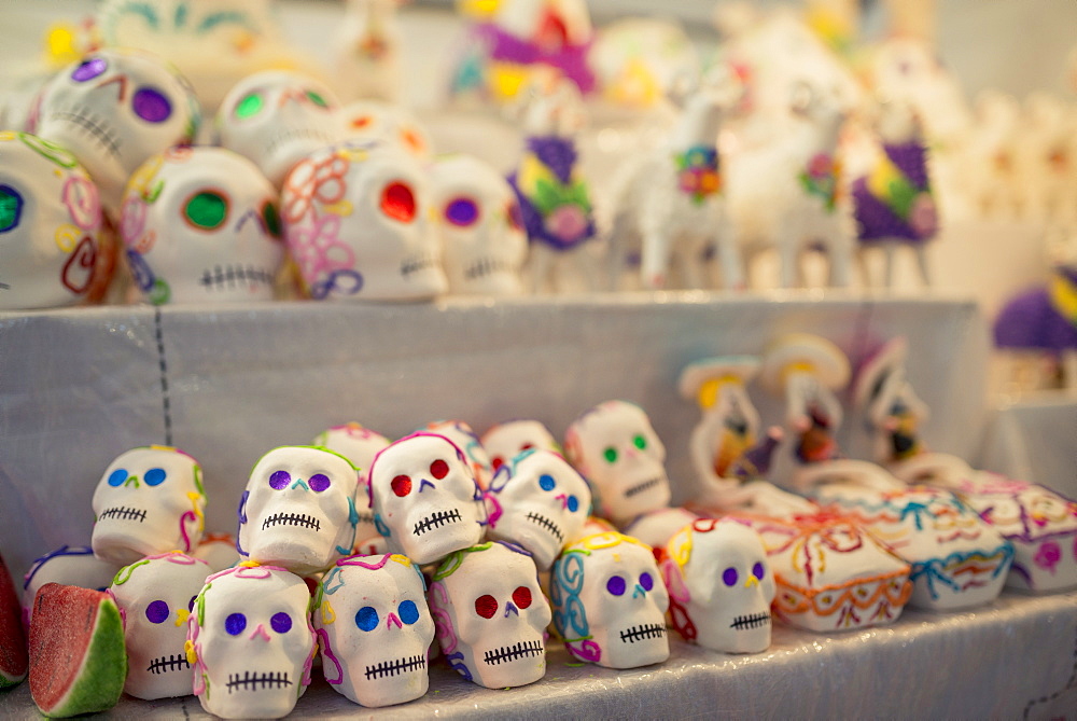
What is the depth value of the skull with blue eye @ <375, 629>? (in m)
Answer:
0.332
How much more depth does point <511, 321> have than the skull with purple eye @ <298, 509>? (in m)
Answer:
0.132
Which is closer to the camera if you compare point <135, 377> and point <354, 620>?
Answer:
point <354, 620>
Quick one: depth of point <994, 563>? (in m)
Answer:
0.427
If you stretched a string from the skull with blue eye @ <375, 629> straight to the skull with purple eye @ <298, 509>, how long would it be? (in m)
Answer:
0.048
